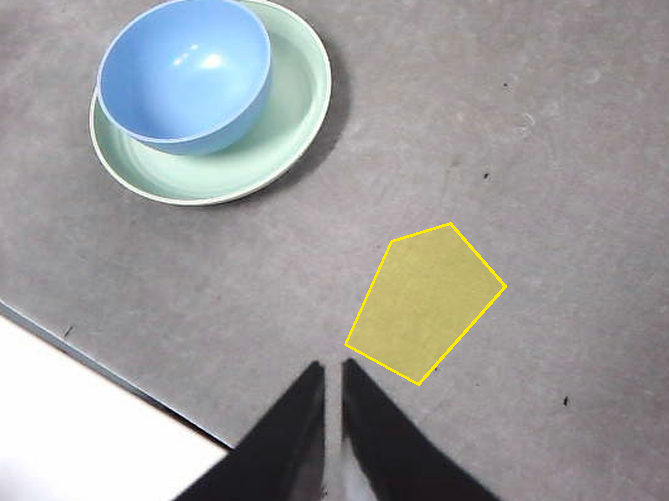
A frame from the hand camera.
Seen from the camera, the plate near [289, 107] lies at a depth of 45.7 cm.
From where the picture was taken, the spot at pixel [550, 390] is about 36.4 cm away.
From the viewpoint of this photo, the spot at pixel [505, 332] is 38.1 cm away.
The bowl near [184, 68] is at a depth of 47.4 cm.
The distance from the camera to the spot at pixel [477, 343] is 38.0 cm.
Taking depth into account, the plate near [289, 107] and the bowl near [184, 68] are 9.7 cm apart.
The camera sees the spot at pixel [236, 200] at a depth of 44.6 cm.
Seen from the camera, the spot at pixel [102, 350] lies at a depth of 41.4 cm.
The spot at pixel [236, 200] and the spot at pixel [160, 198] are 5.7 cm apart.
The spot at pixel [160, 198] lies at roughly 43.1 cm from the camera.
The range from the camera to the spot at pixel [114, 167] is 45.6 cm.
